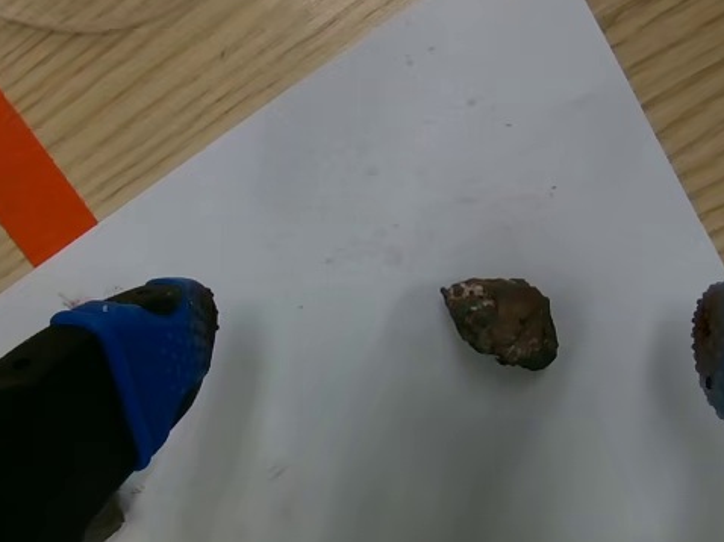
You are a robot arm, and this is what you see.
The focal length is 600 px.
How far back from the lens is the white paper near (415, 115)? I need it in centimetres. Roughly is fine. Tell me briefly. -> Maybe 13 centimeters.
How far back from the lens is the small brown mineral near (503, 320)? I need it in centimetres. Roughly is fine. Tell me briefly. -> Maybe 12 centimeters.
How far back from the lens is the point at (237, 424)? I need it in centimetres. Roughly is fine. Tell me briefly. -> Maybe 15 centimeters.
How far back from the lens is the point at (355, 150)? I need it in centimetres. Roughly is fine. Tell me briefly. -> Maybe 13 centimeters.
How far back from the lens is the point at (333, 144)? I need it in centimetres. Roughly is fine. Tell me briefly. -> Maybe 13 centimeters.
